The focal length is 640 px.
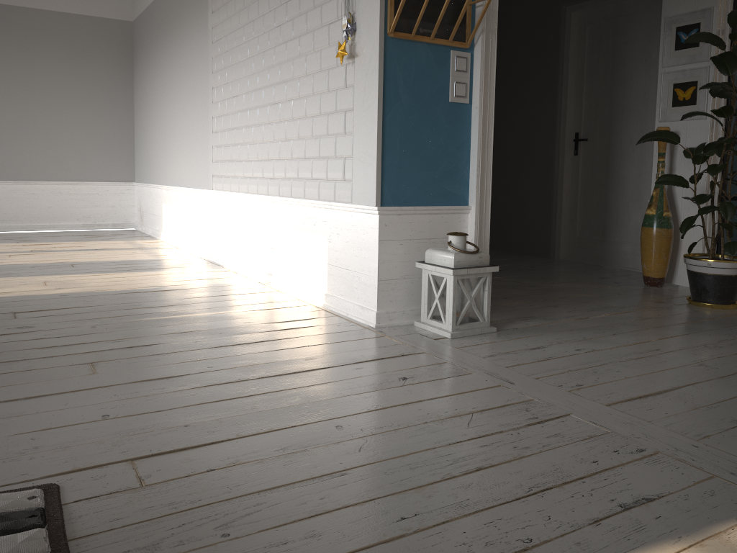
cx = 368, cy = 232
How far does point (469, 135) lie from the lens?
11.0 ft

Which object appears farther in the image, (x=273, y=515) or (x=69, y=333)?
(x=69, y=333)

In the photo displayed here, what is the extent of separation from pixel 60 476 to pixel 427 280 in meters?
1.91

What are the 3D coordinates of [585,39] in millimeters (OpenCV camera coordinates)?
(1939, -1730, 5689)

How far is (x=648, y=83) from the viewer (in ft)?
17.0

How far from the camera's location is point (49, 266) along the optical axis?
4912 millimetres

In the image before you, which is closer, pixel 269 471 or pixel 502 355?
pixel 269 471

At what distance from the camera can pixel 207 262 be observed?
5278 mm

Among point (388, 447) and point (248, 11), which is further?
point (248, 11)

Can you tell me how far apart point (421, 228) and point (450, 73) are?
0.80 m

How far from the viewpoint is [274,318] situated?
3.28 m

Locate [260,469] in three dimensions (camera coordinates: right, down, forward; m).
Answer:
(-0.27, 0.60, 1.61)

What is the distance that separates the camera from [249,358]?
2.57m

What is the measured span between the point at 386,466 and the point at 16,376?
4.82 feet

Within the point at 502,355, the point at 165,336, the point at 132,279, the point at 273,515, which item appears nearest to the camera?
the point at 273,515

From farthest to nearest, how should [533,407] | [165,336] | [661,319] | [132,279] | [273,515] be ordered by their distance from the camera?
[132,279], [661,319], [165,336], [533,407], [273,515]

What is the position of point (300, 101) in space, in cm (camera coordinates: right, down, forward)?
(-40, -78, 377)

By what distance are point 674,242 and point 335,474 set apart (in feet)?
12.6

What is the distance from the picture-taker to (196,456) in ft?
5.51

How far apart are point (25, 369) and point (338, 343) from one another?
1.24 m

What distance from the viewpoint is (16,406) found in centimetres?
201

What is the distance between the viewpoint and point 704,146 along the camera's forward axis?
3.75 m

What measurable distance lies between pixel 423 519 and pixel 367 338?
5.08 feet
